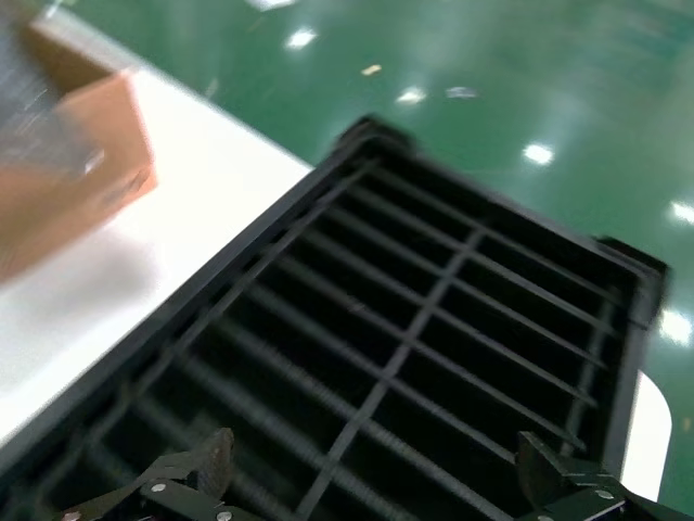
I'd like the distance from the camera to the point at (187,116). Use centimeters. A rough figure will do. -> 67 cm
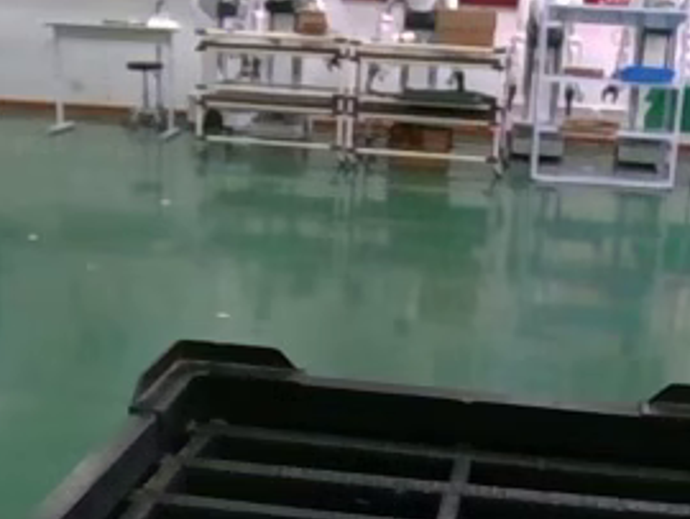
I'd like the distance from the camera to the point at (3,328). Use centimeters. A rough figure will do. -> 328 cm
